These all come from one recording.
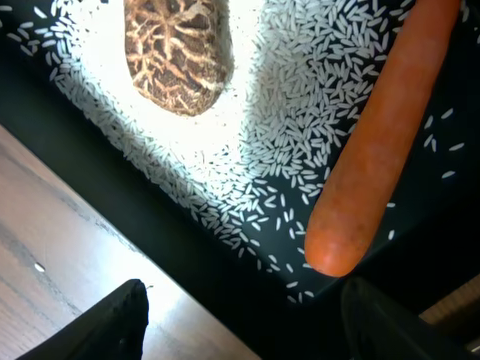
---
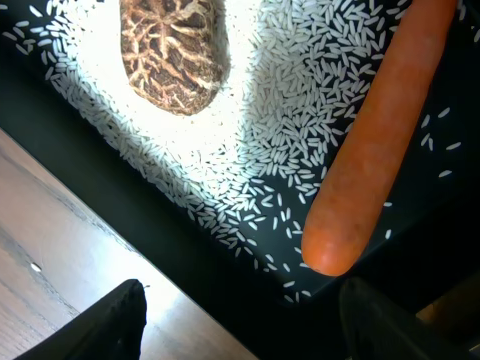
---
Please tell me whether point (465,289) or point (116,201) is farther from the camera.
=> Point (465,289)
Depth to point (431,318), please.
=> 191 mm
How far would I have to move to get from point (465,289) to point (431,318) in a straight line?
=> 26 mm
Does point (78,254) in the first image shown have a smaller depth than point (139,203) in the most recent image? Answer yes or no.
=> No
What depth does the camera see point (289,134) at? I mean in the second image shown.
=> 162 mm
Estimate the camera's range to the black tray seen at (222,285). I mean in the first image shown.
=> 163 mm
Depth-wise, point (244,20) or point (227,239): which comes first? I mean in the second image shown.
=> Point (244,20)
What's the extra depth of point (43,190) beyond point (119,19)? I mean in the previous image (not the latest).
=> 30 mm
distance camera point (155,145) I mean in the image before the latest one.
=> 166 mm
